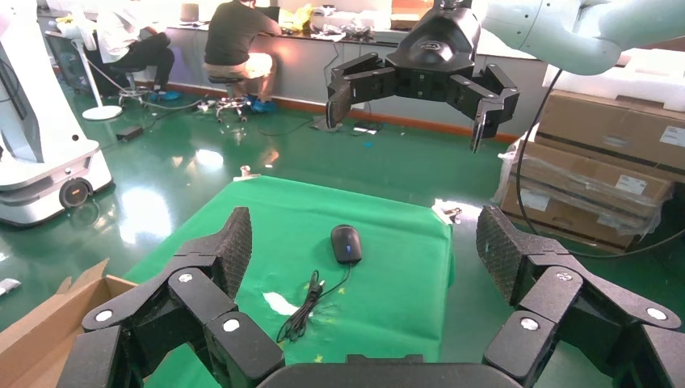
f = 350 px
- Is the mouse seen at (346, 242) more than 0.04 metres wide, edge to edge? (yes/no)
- yes
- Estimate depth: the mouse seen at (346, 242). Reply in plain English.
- 0.728 metres or so.
